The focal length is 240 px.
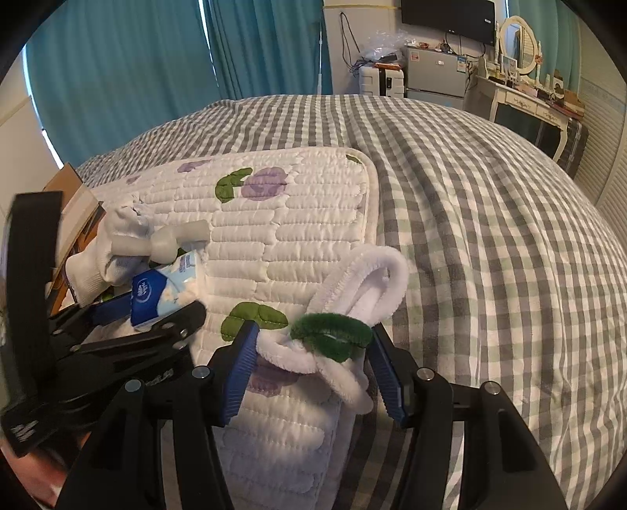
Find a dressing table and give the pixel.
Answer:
(520, 101)

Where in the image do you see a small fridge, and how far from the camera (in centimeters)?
[435,75], 99.1 centimeters

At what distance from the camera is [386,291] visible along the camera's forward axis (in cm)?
11.5

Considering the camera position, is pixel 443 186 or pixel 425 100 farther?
pixel 425 100

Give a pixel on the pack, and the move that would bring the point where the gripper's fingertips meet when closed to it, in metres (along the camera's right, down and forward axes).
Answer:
(165, 292), offset (-0.115, -0.014, 0.031)

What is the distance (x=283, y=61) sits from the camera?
4.614 feet

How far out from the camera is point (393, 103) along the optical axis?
13.02 inches

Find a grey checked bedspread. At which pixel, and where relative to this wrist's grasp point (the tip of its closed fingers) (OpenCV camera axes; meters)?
[490, 235], offset (0.128, -0.056, 0.012)

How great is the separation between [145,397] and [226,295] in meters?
0.11

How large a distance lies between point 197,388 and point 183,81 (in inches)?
74.07

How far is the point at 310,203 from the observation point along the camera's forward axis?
0.19 metres

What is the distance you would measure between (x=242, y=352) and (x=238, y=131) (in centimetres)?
31.5

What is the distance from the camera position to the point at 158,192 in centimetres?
23.6

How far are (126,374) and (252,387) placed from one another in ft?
0.24

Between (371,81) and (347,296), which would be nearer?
(347,296)

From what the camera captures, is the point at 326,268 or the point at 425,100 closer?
the point at 326,268

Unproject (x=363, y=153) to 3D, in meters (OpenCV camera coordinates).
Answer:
(0.050, -0.107, 0.217)

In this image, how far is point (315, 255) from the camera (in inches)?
6.37

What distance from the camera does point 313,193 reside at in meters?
0.19

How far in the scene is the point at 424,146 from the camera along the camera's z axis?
0.667 feet

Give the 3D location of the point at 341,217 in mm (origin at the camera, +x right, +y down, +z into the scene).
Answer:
(21, -33, 172)
